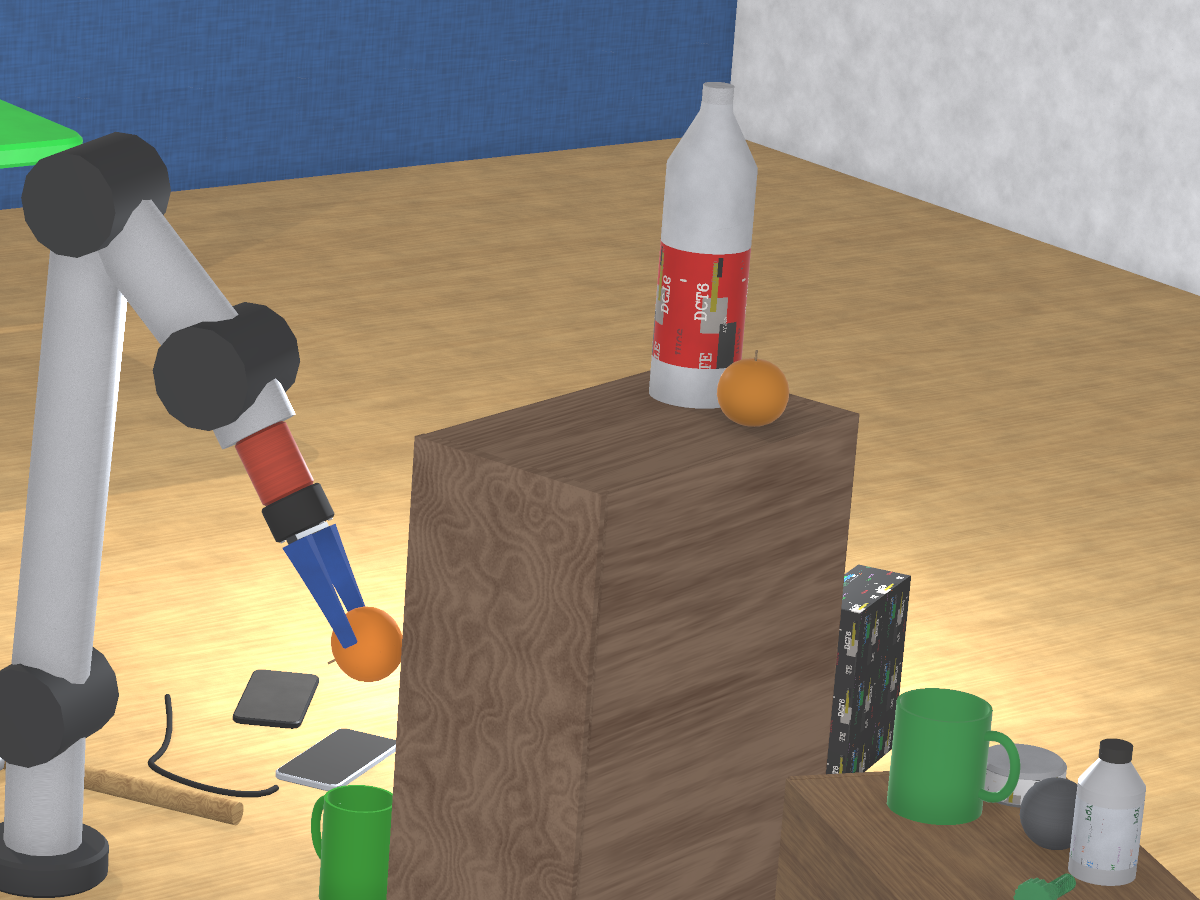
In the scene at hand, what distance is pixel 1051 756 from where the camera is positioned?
3.954 metres

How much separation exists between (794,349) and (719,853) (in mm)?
2283

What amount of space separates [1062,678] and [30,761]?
1406 mm

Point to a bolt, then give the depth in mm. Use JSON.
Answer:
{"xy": [1045, 888], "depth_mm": 3644}

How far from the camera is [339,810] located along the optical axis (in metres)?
4.113

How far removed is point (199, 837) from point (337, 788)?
209 millimetres

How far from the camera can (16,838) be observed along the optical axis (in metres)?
4.132

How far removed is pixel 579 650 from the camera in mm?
3800

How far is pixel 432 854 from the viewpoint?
156.16 inches

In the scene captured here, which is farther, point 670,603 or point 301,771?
point 301,771

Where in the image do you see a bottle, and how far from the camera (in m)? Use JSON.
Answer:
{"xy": [1108, 818], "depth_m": 3.731}

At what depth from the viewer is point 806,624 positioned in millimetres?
4064

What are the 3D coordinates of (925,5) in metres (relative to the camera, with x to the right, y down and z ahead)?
(0.561, -0.767, 7.161)

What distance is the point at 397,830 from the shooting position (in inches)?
157.08

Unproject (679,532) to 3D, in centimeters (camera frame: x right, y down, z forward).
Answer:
(7.4, 7.7, 385.3)

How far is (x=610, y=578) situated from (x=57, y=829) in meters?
0.698

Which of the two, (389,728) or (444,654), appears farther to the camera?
(389,728)

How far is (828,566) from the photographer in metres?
4.070

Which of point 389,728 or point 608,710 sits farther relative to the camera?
point 389,728
